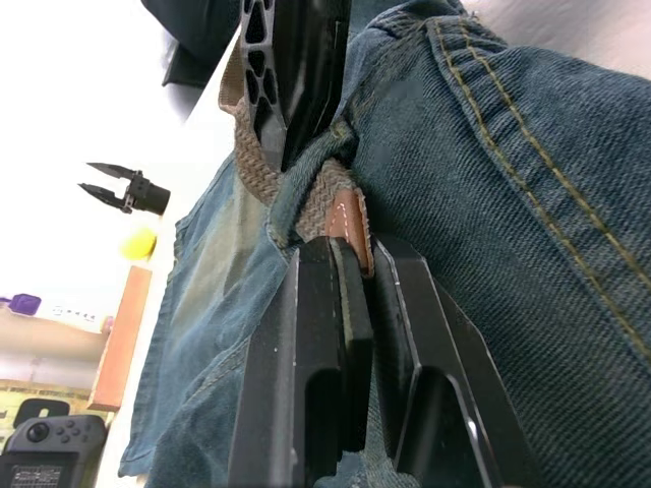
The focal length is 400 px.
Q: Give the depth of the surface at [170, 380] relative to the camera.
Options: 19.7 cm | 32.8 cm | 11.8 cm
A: 32.8 cm
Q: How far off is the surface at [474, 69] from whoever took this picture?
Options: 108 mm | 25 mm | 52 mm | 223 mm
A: 108 mm
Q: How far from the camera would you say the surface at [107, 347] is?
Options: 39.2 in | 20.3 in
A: 20.3 in
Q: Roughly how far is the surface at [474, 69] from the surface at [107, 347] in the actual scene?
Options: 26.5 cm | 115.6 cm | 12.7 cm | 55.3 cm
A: 55.3 cm
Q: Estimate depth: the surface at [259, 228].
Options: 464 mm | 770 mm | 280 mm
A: 280 mm
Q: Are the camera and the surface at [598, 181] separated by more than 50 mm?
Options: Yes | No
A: Yes
